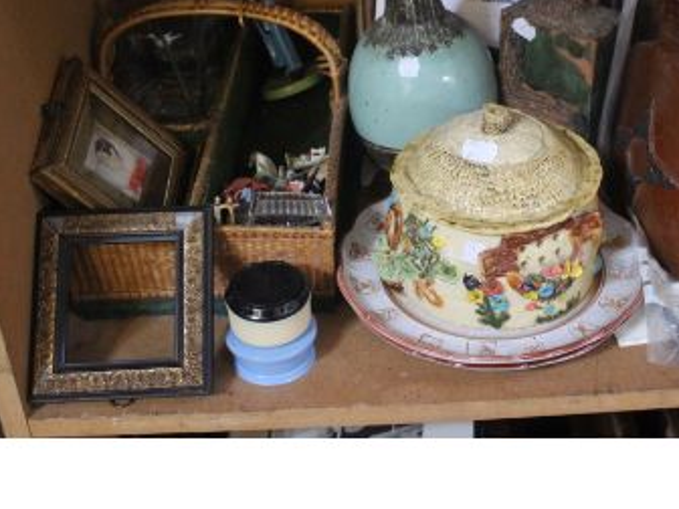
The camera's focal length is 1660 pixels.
- How far apart, point to point, are the floral decorated plate @ 500,348 and the ceramic tureen with lid @ 492,225?
(a) 0.2 feet
(b) 0.4 feet
- b
- What's the depth of the woven basket @ 201,188 in this frame?
(a) 4.7 feet
(b) 2.1 feet
- a
- Is the mottled glaze vase @ 415,39 less than 10 feet away from where the picture was taken?
(a) Yes
(b) No
- a
- What depth would a depth sensor at the camera report for the floral decorated plate @ 500,348?
(a) 2.0 feet
(b) 0.4 feet
(c) 4.4 feet
(d) 0.9 feet
- c
